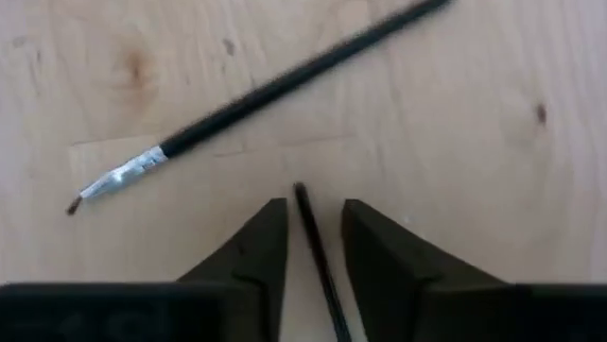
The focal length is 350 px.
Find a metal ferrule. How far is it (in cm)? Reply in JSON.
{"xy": [127, 172], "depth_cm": 10.3}
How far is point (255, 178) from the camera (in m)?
0.103
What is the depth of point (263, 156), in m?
0.103
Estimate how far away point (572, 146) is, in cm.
10.3
